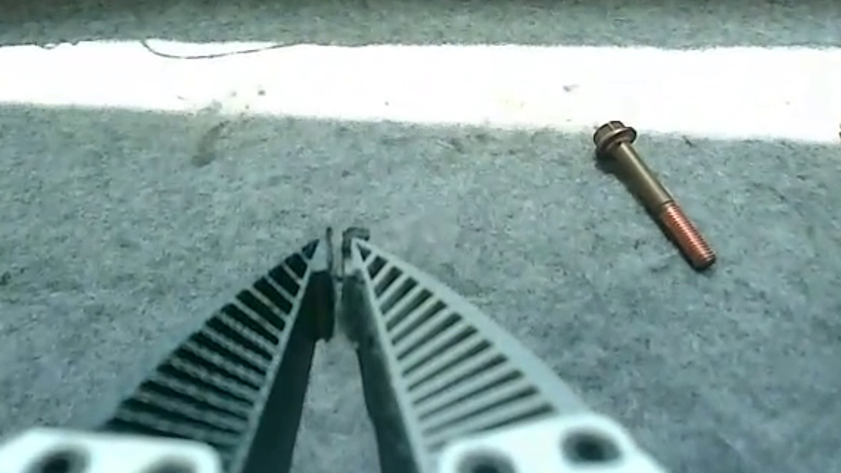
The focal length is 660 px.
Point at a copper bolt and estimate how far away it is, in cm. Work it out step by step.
Position in the image: (613, 137)
Endpoints: (601, 126), (715, 257)
Span in pixels = √((715 − 601)² + (257 − 126)²) = 174 px
Real span ≈ 7.2 cm
Distance = focal length × real span / span in pixels = 660 × 7.2 / 174 = 27.3 cm
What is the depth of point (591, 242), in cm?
27.9
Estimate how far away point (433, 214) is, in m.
0.287
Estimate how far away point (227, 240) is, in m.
0.275
